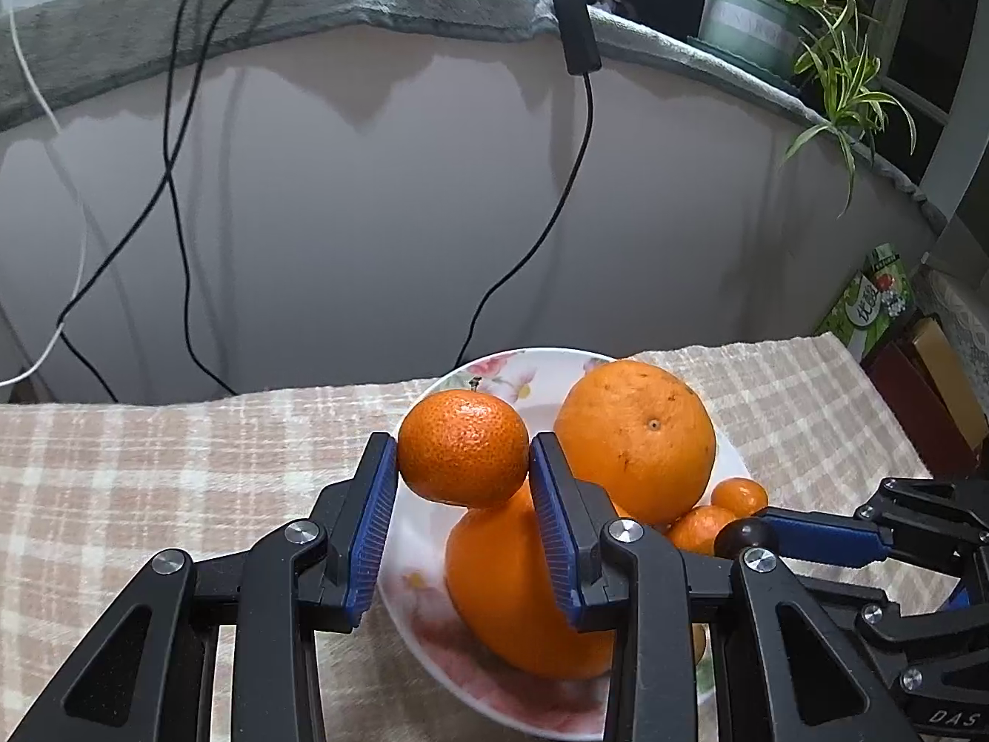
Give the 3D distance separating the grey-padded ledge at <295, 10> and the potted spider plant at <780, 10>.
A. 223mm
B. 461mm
B
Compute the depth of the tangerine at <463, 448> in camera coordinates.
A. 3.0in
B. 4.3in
B
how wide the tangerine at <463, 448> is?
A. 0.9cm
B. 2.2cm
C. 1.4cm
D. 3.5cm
D
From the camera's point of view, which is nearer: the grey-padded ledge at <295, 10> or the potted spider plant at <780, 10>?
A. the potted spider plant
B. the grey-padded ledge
B
